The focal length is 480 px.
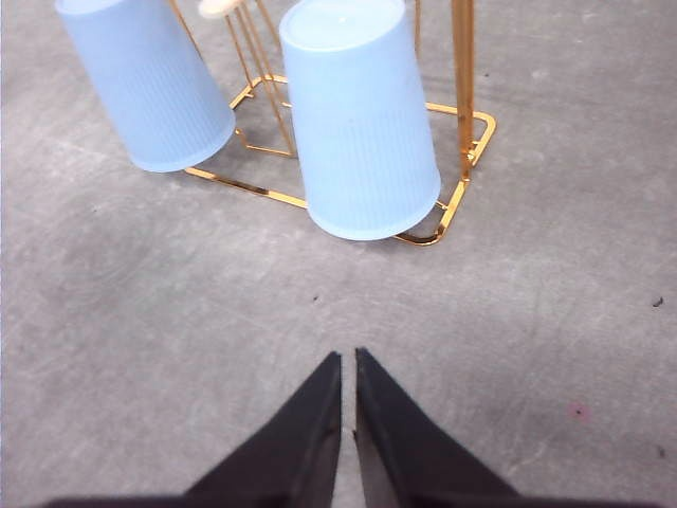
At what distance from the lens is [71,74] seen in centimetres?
53.0

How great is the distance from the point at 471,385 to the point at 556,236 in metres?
0.110

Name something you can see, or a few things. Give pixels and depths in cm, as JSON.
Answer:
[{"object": "rack", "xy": [456, 202], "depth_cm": 32.2}]

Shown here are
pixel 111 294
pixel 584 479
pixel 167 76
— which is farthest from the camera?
pixel 111 294

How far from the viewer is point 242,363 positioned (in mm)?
287

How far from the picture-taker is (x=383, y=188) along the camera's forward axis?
0.248m

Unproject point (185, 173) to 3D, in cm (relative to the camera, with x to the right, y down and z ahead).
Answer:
(-13.4, -6.6, 39.8)

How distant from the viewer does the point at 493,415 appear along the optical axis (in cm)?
24.3

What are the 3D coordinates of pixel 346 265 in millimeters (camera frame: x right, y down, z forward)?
(-1, 8, 313)

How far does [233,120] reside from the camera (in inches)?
13.93

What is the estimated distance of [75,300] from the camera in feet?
1.115

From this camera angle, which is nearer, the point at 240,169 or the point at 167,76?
the point at 167,76

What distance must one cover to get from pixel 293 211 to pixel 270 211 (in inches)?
0.72

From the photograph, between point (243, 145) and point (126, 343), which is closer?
point (126, 343)

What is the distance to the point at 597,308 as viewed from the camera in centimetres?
26.5

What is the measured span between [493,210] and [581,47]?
18.4cm

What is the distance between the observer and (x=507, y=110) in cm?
36.6

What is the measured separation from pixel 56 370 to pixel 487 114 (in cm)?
35.0
